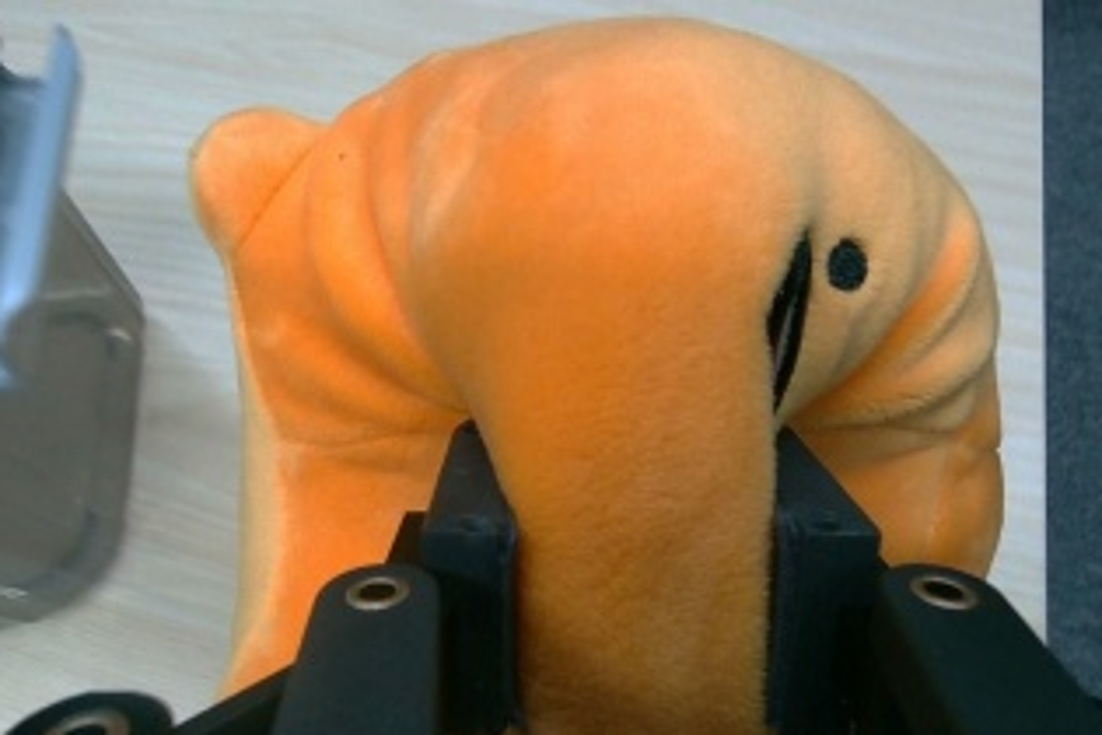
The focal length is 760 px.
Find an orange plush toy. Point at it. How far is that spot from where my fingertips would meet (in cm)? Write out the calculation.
Where the fingertips would meet: pixel (611, 463), depth ≈ 11.2 cm
Orange plush toy: pixel (540, 253), depth ≈ 7.2 cm
Ahead = object depth - fingertip depth = 7.2 - 11.2 = -4.0 cm
Right of the fingertips ≈ -1.0 cm
Down from the fingertips ≈ -2.2 cm
Distance = sqrt(ahead^2 + right^2 + down^2) = sqrt((-4.0)^2 + (-1.0)^2 + (-2.2)^2) = 4.7 cm
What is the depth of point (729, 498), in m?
0.074
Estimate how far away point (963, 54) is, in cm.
31.6
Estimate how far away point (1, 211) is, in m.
0.161
